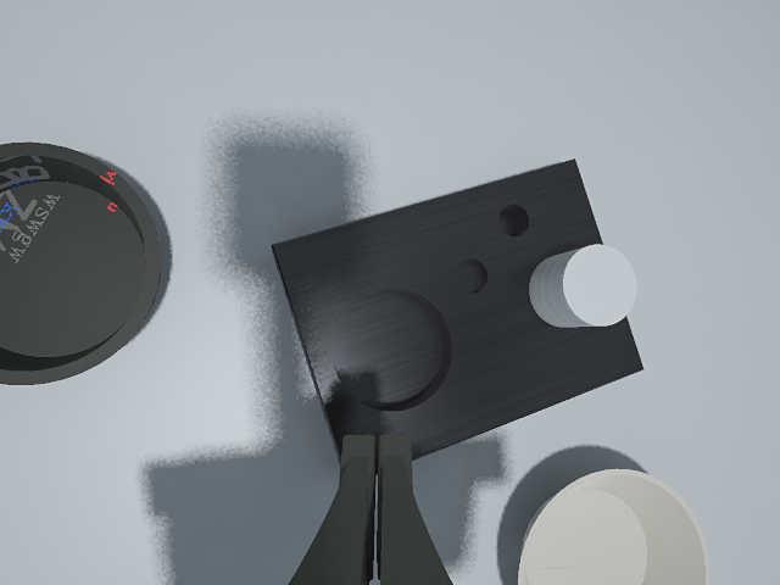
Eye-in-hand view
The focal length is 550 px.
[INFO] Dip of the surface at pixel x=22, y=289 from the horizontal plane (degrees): 0
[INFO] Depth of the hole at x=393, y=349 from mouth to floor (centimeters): 1
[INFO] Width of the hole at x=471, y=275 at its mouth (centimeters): 1
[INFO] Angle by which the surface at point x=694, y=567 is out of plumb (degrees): 27
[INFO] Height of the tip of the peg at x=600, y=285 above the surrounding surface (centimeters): 2
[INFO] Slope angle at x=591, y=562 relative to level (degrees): 0
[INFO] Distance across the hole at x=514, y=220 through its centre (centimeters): 1
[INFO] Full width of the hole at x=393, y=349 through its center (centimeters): 4
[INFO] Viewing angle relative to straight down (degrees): 13
